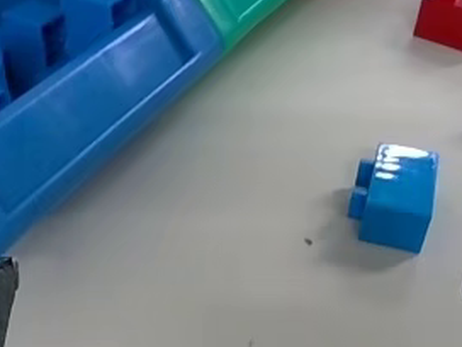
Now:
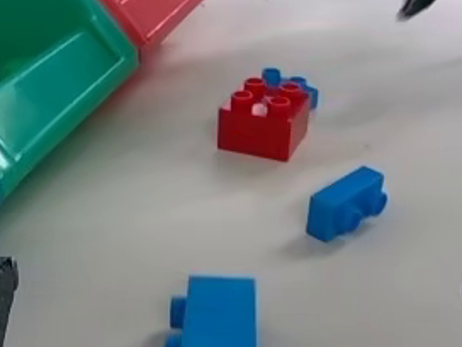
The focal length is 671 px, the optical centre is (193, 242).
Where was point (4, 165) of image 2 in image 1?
[228, 25]
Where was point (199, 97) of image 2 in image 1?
out of view
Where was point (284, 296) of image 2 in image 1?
[459, 177]
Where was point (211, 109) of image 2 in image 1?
out of view
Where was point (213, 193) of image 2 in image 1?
[404, 76]
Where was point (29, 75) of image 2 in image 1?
out of view
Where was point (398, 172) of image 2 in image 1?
out of view
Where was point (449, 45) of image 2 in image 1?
out of view
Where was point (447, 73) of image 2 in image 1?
out of view
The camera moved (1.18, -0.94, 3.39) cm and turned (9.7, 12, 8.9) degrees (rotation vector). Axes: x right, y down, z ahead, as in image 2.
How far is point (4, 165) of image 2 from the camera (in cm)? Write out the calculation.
In image 1: (228, 25)
Lens distortion: small
Without the rotation = (228, 25) rotated by (-9.7, -12, -8.9) degrees = (63, 151)
Parallax in x = 63 - 4 = 59 px
Pixels from centre = 63 - 193 = -130 px
Depth = (focal length * move right - pixels from centre * move ahead) / parallax = (671 * 1.18 - (-130) * 3.39) / 59 = (791.78 - (-440.7)) / 59 = 1232.48 / 59 = 20.9 cm
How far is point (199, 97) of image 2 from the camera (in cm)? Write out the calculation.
In image 1: out of view, so can't triangulate
Estimated depth: about 32.7 cm
